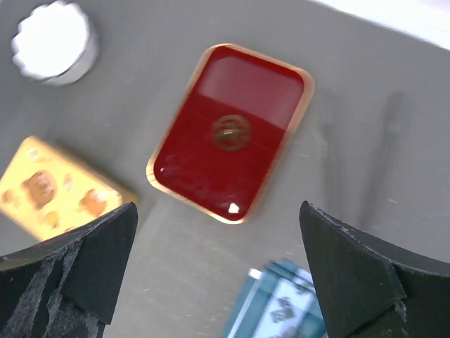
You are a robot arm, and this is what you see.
Question: Is the red lacquer tray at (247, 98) left or right of the robot hand?
Answer: right

Question: how far is the red lacquer tray in front of gripper along the direction its pointing
Use millimetres.
Answer: approximately 272mm

